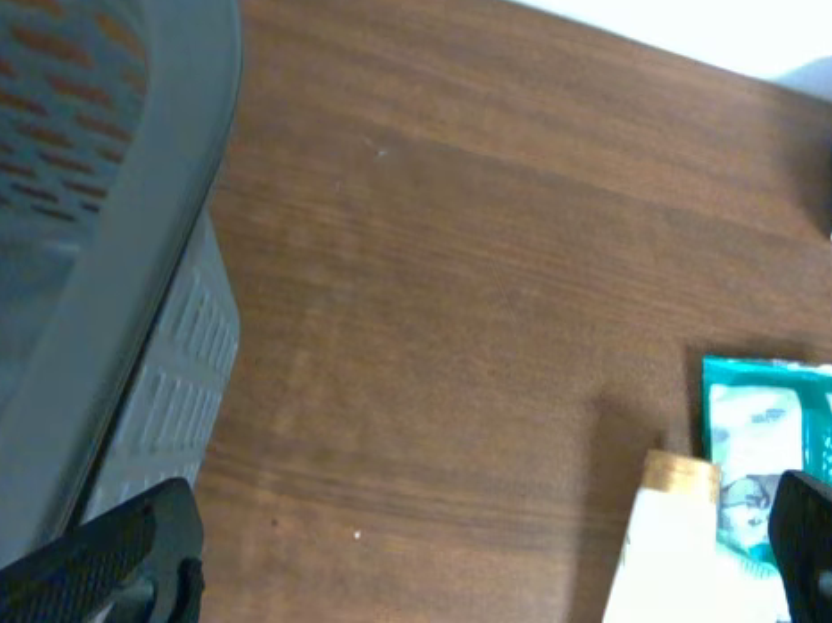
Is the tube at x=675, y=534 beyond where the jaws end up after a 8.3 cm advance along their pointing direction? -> Yes
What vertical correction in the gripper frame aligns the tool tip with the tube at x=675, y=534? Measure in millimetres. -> It's 218 mm down.
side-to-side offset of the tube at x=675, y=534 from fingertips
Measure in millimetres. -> Maybe 117 mm to the right.
